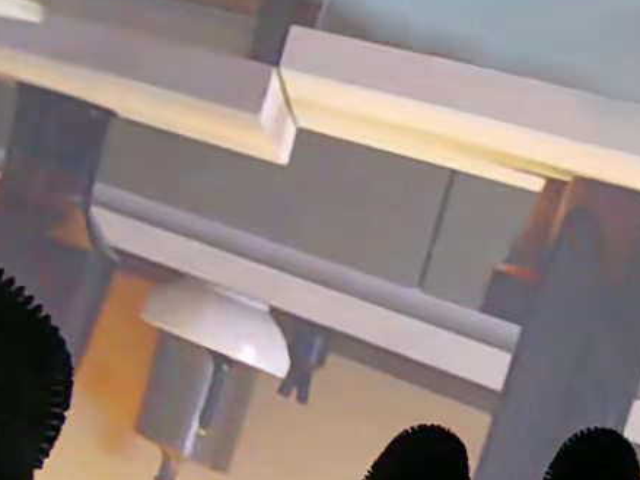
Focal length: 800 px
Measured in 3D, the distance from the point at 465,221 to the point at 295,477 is 23.0 centimetres.
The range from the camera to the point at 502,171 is 52.8 centimetres.
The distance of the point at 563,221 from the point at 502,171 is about 5.6 centimetres.
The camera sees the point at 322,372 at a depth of 59.5 centimetres.
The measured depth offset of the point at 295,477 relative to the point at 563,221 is 10.3 centimetres.
